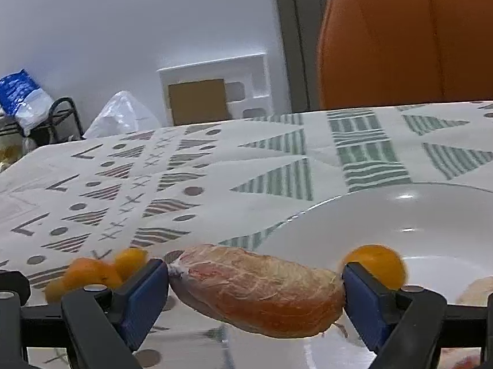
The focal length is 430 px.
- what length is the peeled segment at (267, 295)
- 5.3 cm.
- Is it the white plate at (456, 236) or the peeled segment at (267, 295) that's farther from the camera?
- The white plate.
